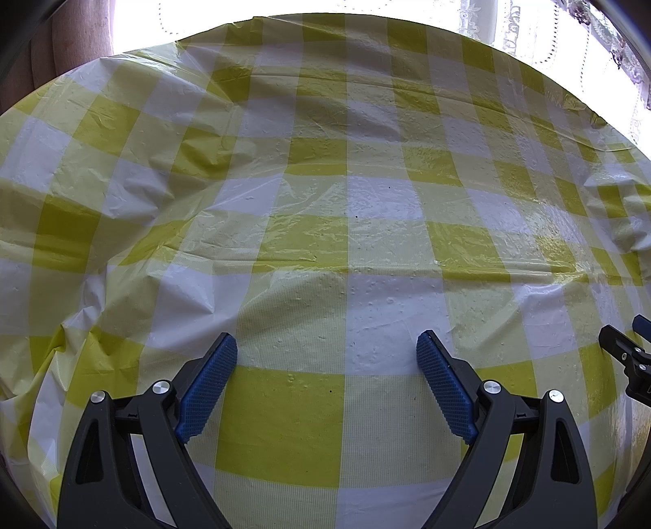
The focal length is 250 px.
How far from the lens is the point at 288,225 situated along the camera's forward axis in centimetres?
17.2

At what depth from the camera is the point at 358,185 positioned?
7.94 inches

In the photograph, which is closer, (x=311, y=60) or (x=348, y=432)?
(x=348, y=432)

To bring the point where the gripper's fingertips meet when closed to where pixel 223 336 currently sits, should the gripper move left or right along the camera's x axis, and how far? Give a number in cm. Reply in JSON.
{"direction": "left", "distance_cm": 4.7}

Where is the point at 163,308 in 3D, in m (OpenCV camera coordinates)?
(-0.095, 0.021, 0.125)

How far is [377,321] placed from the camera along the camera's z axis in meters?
0.129

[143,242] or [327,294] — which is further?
[143,242]

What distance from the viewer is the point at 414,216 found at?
0.179m

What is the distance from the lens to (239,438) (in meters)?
0.093

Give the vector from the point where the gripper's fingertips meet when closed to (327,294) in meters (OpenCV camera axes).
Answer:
(0.001, -0.023, 0.006)

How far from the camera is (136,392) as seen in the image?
0.322 ft

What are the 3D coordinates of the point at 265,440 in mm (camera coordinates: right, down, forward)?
(-27, 76, 93)

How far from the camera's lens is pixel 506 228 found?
17.4 centimetres

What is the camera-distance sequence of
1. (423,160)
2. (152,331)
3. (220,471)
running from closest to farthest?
(220,471) → (152,331) → (423,160)

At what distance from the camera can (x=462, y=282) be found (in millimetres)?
141

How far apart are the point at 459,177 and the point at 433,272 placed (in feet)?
0.446

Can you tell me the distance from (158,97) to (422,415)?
333 millimetres

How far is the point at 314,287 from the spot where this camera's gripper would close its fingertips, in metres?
0.028

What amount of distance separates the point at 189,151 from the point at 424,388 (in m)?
0.266

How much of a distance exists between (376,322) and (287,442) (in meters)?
0.075

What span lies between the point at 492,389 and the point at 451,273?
9.4cm

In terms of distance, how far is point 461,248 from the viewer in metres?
0.159

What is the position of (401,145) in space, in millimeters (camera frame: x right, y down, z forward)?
(79, -132, 232)

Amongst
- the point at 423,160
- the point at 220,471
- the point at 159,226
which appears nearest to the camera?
the point at 220,471

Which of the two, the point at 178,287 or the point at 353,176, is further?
the point at 353,176

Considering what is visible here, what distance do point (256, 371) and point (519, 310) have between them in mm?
162

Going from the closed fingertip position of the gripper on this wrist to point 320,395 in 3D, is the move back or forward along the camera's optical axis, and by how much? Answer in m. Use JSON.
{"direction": "back", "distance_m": 0.024}
